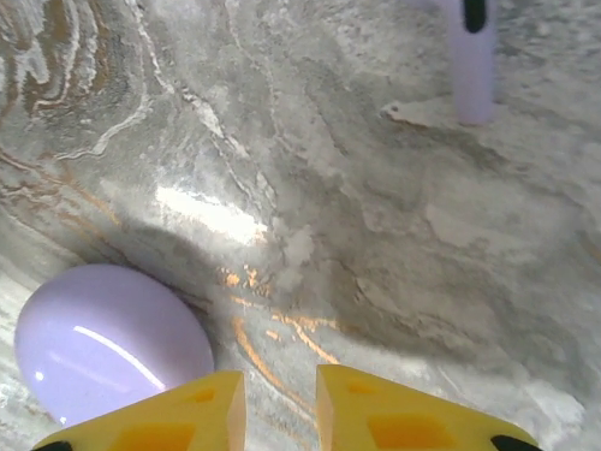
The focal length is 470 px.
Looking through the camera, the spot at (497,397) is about 10.1 cm away.
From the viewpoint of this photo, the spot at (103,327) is 9.6 cm away.
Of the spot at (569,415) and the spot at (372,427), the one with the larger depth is the spot at (569,415).
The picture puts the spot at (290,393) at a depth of 11.7 cm.
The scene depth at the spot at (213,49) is 8.5 cm.
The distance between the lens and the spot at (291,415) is 12.0 cm.
